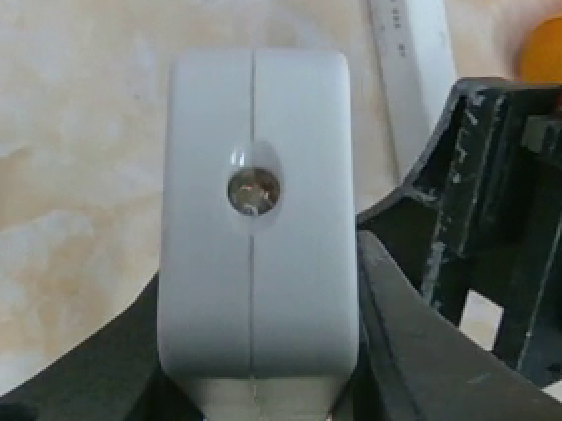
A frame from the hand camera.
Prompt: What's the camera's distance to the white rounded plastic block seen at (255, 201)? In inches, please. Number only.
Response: 3.8

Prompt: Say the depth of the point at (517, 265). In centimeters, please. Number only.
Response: 25.4

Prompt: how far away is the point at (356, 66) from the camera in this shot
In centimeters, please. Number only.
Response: 40.8

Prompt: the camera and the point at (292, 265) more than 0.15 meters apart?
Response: no

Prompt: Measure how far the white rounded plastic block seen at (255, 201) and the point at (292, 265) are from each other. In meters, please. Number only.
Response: 0.009

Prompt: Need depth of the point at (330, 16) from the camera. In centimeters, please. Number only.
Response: 39.9

